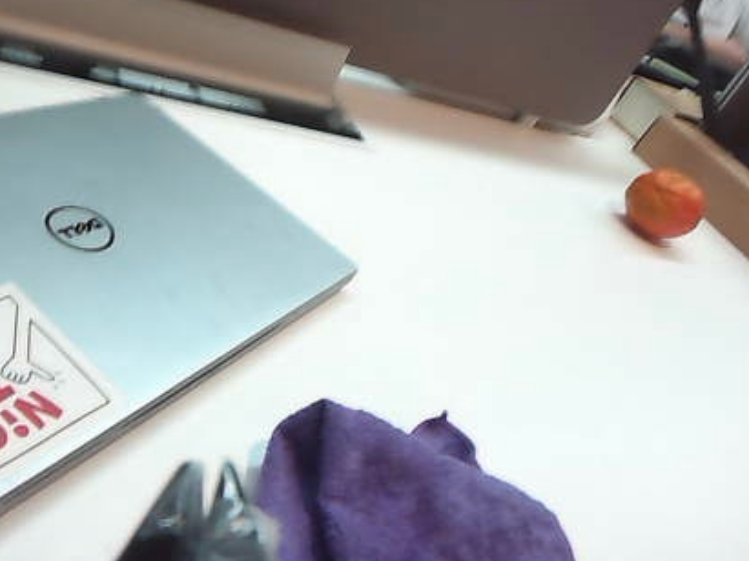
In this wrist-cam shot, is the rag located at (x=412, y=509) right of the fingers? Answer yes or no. Yes.
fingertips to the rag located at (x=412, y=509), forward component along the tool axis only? 8.1 inches ahead.
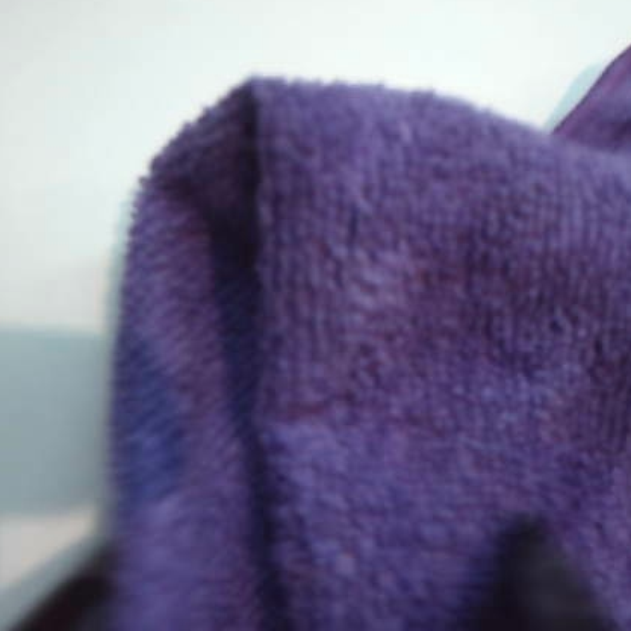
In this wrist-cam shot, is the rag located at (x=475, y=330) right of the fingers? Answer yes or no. Yes.
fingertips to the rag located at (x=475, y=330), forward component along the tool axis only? 0.7 inches ahead.
